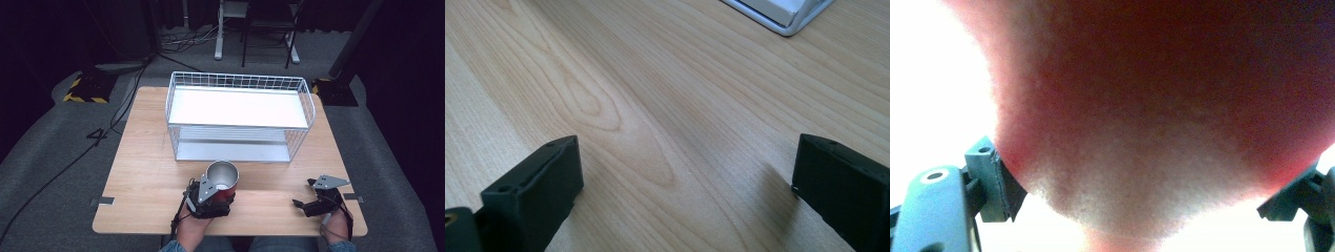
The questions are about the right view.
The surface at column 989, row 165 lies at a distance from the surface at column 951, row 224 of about 0.023 metres.
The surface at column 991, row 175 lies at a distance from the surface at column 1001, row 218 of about 0.017 metres.
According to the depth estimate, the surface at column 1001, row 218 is 0.078 metres from the camera.
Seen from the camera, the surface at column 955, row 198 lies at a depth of 0.058 metres.
